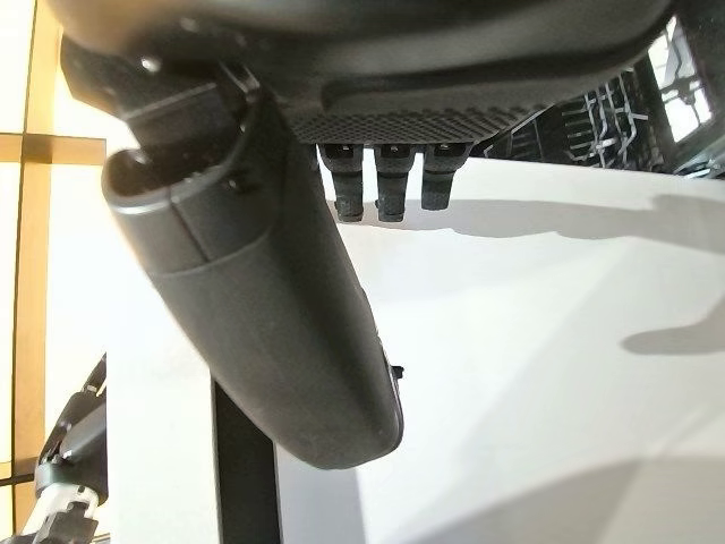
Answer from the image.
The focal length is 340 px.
### Taking 8.6 cm as the threshold, is the point at [358, 218] beyond it from the camera? Yes or no?
Yes.

### How far is the point at [141, 188] from where the picture was taken, in cm?
4.9

### What is the direct line distance between the point at [416, 133] and the point at [358, 218], in cm?
9.9

### So how far away from us is the point at [281, 164] in this picture, in cm?
5.3

